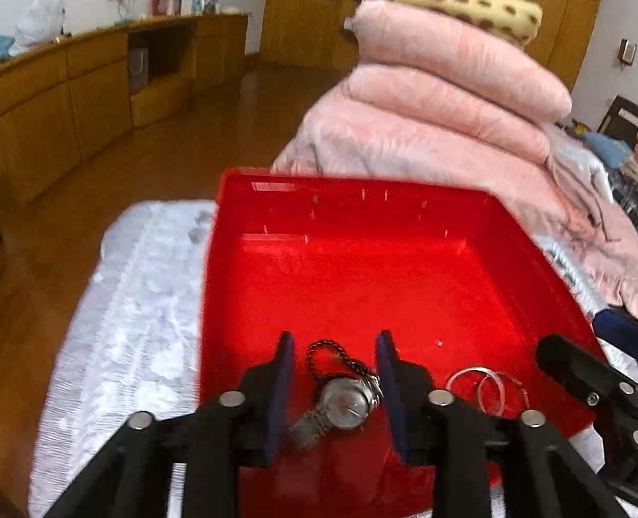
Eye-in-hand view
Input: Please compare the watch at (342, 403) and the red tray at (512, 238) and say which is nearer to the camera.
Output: The watch
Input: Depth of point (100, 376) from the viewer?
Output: 15.5 centimeters
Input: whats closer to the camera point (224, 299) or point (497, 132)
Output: Point (224, 299)
